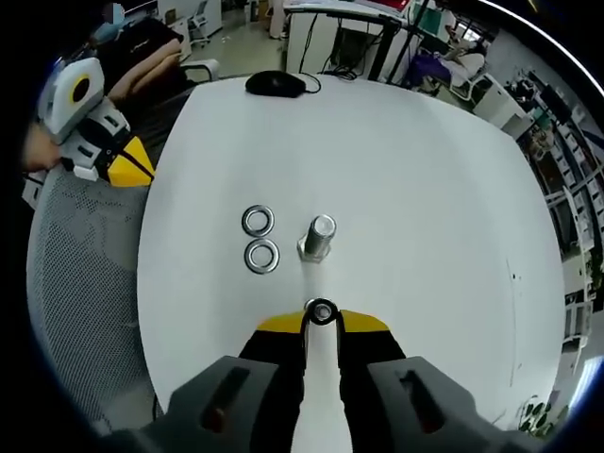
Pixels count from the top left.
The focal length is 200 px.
Range to the small washer at x=322, y=311? Roughly 4.9 in
Tell me the distance between the camera and the point at x=193, y=217. Roughly 7.8 in
Find the distance between the point at x=256, y=167 and the camera. Roughly 9.1 in
